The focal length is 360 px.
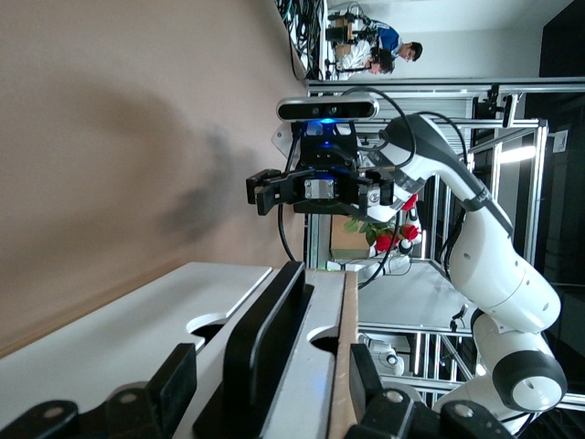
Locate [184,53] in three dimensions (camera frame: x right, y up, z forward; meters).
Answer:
(-0.132, 0.202, 0.417)

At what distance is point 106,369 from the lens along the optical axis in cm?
19.7

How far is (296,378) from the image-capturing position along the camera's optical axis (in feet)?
0.603

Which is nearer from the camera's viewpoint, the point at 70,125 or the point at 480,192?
the point at 70,125

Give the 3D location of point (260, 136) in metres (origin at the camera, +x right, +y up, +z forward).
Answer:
(-0.075, 0.185, 0.756)

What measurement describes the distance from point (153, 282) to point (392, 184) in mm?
299

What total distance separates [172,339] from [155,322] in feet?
0.113

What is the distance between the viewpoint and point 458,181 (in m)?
0.530

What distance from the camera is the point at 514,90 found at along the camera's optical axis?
4.054ft

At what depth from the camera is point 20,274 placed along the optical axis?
0.728ft

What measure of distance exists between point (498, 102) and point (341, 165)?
1139mm

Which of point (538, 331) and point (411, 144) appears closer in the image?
point (411, 144)

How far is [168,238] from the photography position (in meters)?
0.401

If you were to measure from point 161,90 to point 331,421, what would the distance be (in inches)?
13.95

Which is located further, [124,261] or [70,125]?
[124,261]

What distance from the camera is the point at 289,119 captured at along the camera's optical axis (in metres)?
0.412

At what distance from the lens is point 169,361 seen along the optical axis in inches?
5.33
